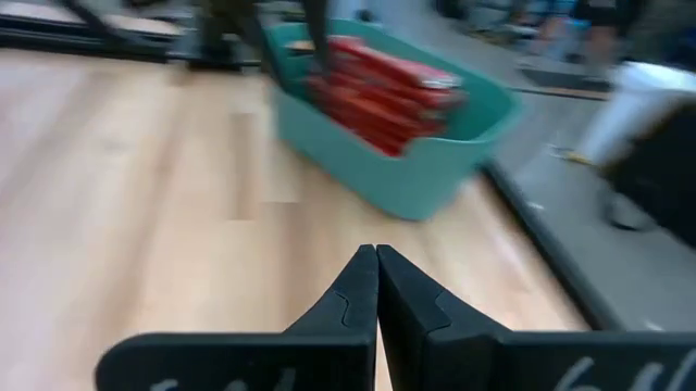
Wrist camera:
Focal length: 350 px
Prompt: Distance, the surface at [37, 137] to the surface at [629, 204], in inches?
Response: My estimate is 96.7 inches.

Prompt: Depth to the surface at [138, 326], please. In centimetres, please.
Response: I'd say 25.0 centimetres.

